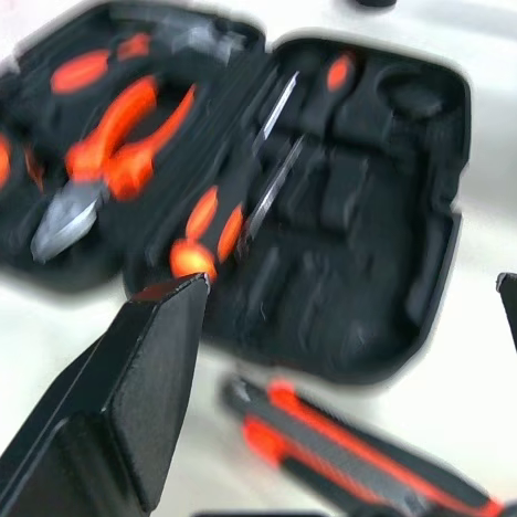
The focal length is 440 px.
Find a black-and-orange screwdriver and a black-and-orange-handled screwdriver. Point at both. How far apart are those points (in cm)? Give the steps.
Black-and-orange screwdriver: at (215, 227), depth ≈ 18.0 cm
Black-and-orange-handled screwdriver: at (356, 468), depth ≈ 14.7 cm
Gap in the image plane ≈ 10.1 cm
Depth gap = 18.0 − 14.7 = 3.3 cm
Distance = √(gap in the image plane² + depth gap²) = √(10.1² + 3.3²) = 10.6 cm
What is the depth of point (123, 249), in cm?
17.4
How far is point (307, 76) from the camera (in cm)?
23.0
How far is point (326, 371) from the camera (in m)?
0.162
